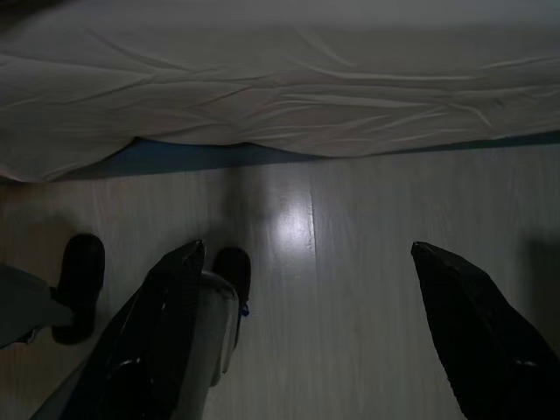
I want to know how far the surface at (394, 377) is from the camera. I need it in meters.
It's 0.615 m away.
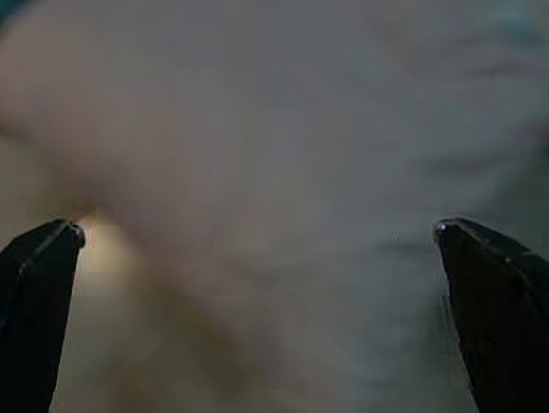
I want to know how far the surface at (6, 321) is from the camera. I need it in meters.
It's 0.075 m away.
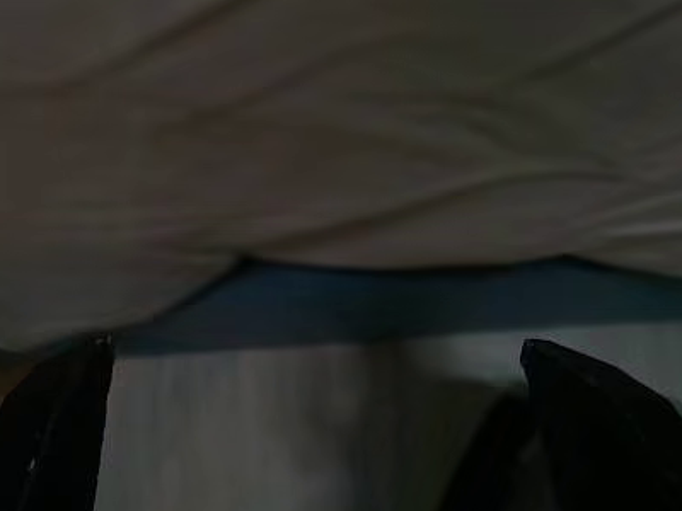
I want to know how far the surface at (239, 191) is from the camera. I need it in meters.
It's 0.200 m away.
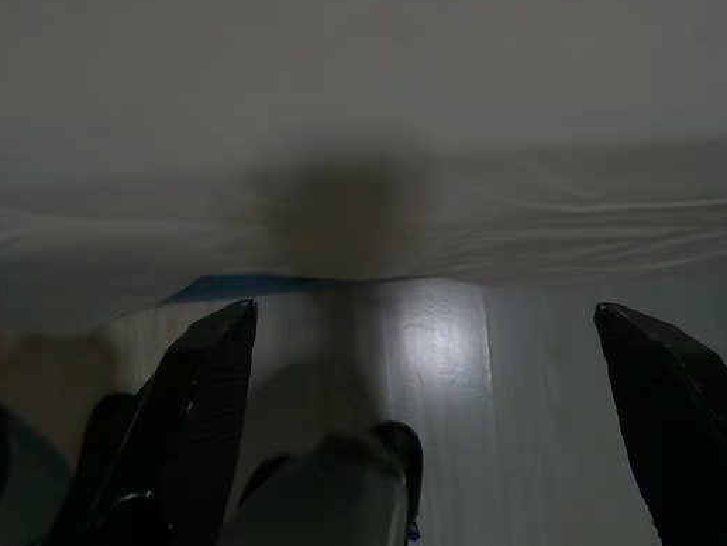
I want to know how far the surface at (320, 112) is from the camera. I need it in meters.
It's 0.176 m away.
